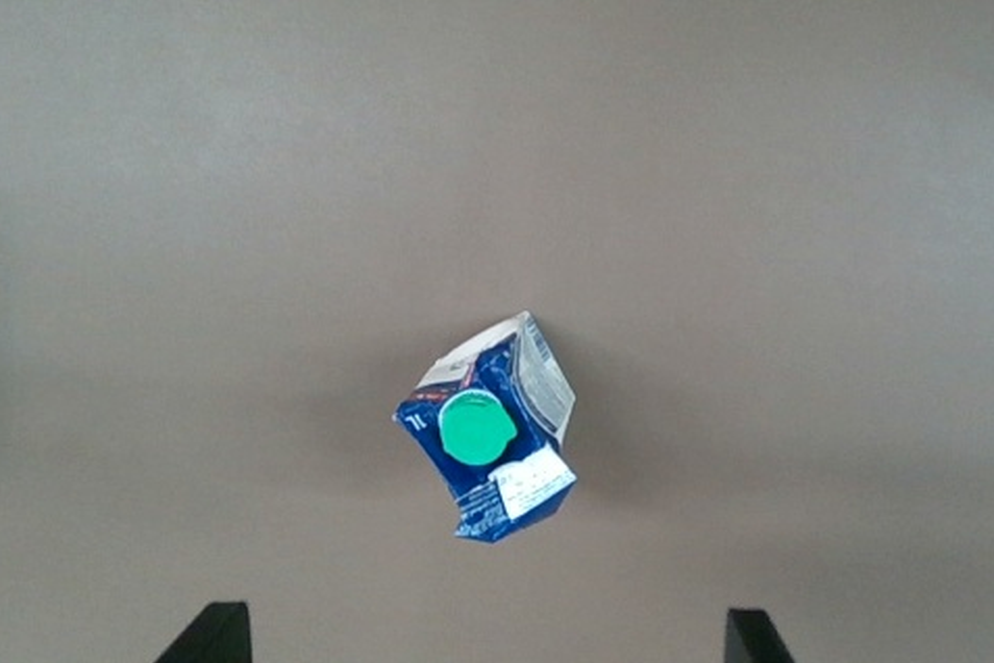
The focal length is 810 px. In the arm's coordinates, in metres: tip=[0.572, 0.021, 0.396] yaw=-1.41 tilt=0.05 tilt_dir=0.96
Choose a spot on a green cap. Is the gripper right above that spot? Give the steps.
Green cap: pixel (476, 426)
Spot straight below the gripper: (538, 424)
Gap right in the image ≈ -0.028 m
Gap up in the image ≈ 0.002 m
Image right, in the arm's axes = (cos(yaw), sin(yaw)) = (cos(-1.41), sin(-1.41)) = (0.160, -0.987)
Image up, in the arm's axes = (-sin(yaw), cos(yaw)) = (0.987, 0.160)
Move = gap right × image right + gap up × image up = -0.028 × (0.160, -0.987) + 0.002 × (0.987, 0.160) = (-0.003, 0.028) m
New position = tip + move = (0.572, 0.021) + (-0.003, 0.028) = (0.569, 0.049) m
Distance to move = √((-0.003)² + 0.028²) = 0.028 m
Lined up (within 0.02 m)? 0.028 ≥ 0.02, so no
